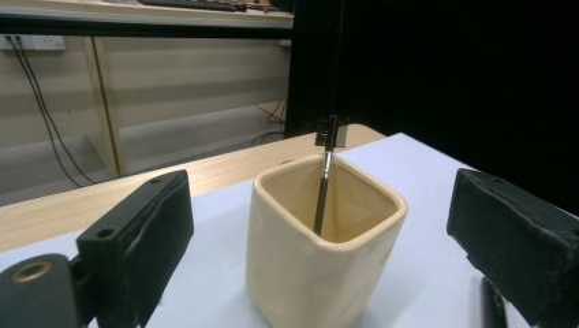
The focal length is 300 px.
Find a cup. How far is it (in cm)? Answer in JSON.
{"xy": [312, 272], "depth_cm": 15.7}
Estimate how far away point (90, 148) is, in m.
1.42
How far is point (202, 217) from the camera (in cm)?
29.9
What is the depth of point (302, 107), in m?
1.31
